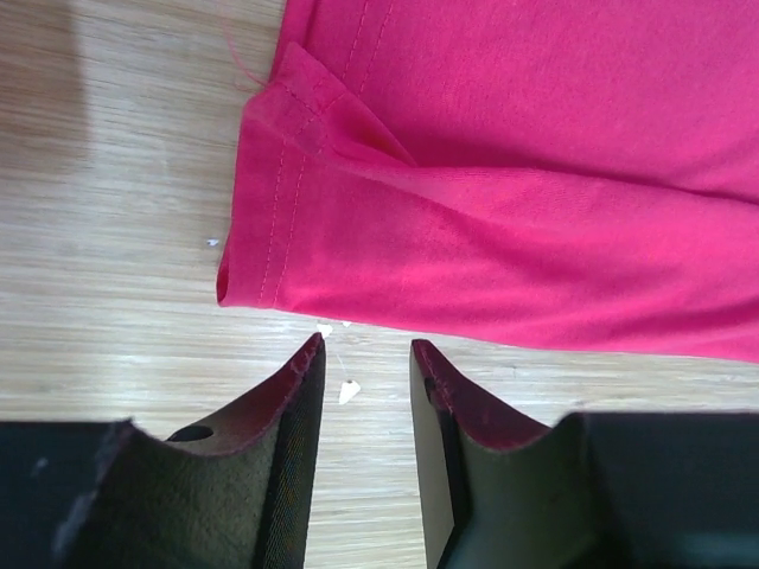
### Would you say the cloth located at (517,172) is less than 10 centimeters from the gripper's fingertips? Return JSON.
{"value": true}

